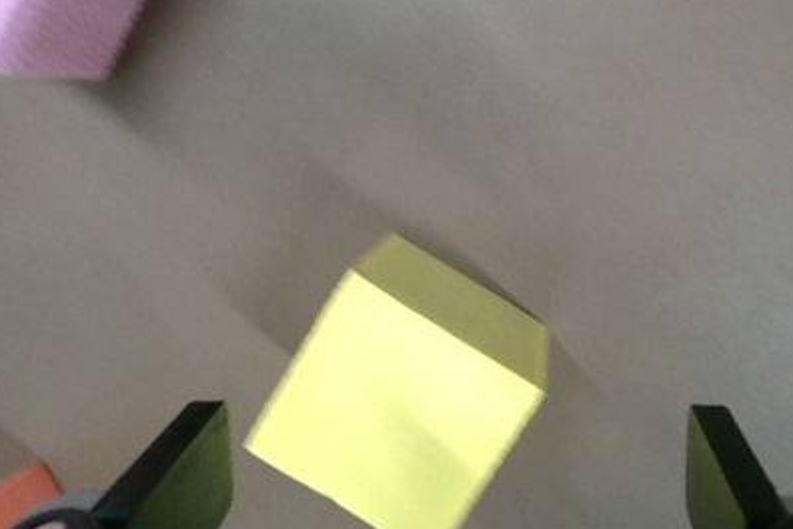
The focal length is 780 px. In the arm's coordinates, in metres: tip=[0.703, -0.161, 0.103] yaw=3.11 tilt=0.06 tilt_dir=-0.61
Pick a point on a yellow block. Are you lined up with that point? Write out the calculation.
Yellow block: pixel (395, 409)
Going straight down, the gripper lands at: (477, 374)
Offset right in the image ≈ -0.024 m
Offset up in the image ≈ -0.010 m
Image right, in the arm's axes = (cos(yaw), sin(yaw)) = (cos(3.11), sin(3.11)) = (-1.000, 0.032)
Image up, in the arm's axes = (-sin(yaw), cos(yaw)) = (-0.032, -1.000)
Move = offset right · image right + offset up · image up = -0.024 · (-1.000, 0.032) + (-0.010) · (-0.032, -1.000) = (0.024, 0.009) m
Goal = tip + move = (0.703, -0.161) + (0.024, 0.009) = (0.727, -0.152) m
Length of the move = √(0.024² + 0.009²) = 0.026 m
Lined up (within 0.02 m)? 0.026 ≥ 0.02, so no
